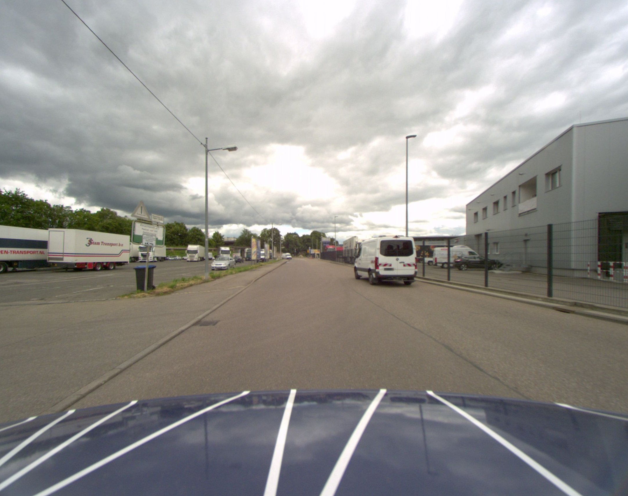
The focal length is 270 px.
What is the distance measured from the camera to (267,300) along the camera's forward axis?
9886 millimetres

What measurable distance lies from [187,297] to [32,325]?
4656 millimetres

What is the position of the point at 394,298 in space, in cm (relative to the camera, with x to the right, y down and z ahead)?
(285, 186, 985)

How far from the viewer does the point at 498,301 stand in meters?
8.99

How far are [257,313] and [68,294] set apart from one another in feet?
28.4

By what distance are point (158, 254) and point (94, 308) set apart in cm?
5424

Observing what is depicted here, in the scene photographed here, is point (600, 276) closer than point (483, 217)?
Yes

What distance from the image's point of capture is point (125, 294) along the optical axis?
1032 cm

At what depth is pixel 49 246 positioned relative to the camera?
73.9 ft

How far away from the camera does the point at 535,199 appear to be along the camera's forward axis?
2312 cm

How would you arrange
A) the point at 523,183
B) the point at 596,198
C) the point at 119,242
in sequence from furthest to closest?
the point at 119,242 → the point at 523,183 → the point at 596,198

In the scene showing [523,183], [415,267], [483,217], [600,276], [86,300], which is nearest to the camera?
[86,300]

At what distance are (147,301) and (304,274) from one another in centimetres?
1317

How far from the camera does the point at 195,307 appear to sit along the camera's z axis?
824 centimetres

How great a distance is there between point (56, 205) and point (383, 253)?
9995 cm

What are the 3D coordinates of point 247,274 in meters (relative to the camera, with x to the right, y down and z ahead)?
(-5.06, 2.05, 19.53)

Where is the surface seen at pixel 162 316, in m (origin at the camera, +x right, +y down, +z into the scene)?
(-4.28, 1.92, 7.05)

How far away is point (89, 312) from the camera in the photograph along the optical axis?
7072 mm

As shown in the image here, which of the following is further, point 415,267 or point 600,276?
point 600,276

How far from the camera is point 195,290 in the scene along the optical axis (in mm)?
11655

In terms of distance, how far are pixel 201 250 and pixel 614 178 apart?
65.4 meters

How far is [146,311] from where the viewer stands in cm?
749

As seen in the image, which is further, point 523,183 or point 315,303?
point 523,183
